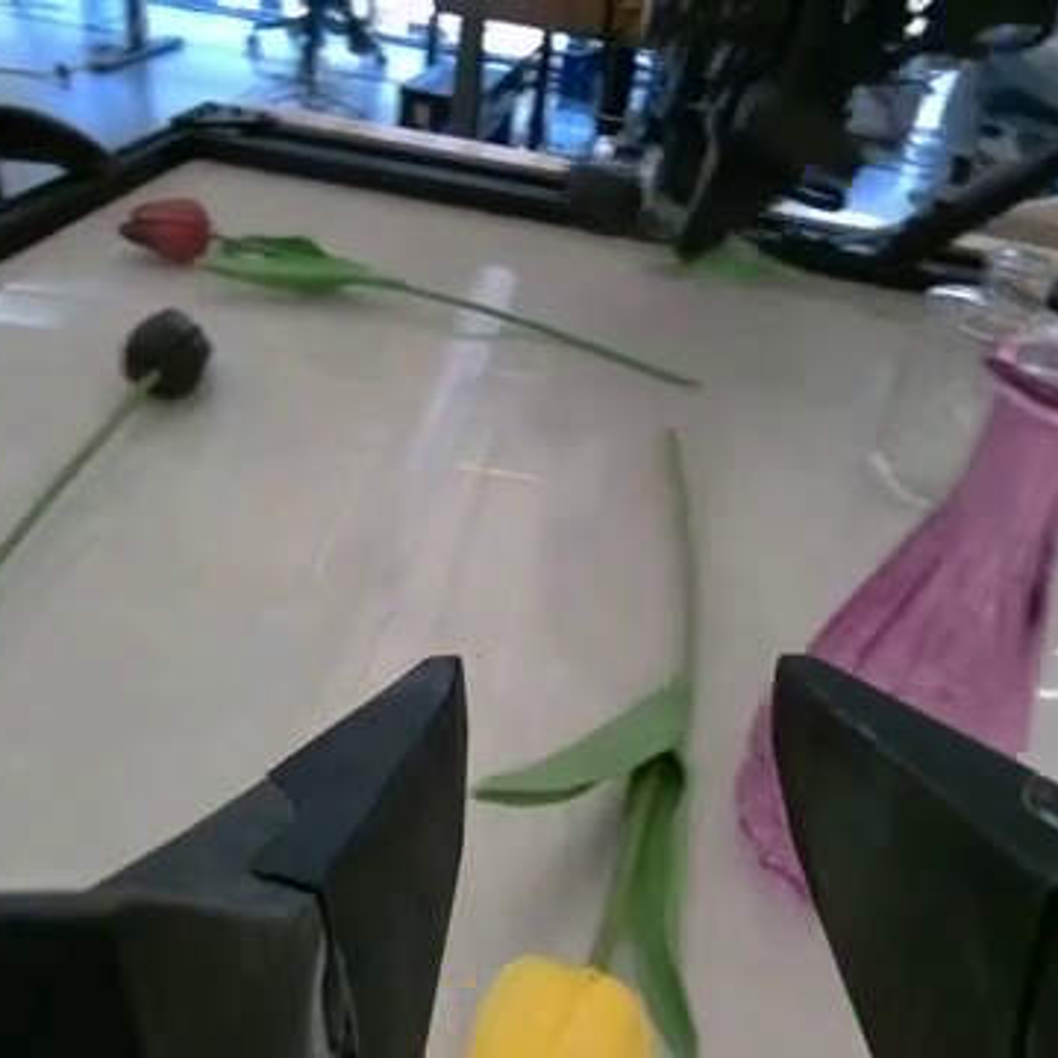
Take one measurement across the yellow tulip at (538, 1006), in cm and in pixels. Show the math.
Actual span: about 3.3 cm
Edge pixels: (480, 1006), (642, 1006)
Span in pixels = 642 - 480 = 162 px
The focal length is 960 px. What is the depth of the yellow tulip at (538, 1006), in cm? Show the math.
Distance from the camera = focal length * actual span / span in pixels = 960 * 3.3 / 162 = 19.6 cm
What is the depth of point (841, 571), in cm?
38.0
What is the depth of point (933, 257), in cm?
66.1
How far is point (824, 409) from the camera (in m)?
0.494
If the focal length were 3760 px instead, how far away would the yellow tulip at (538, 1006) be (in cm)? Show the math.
Distance from the camera = focal length * actual span / span in pixels = 3760 * 3.3 / 162 = 76.6 cm
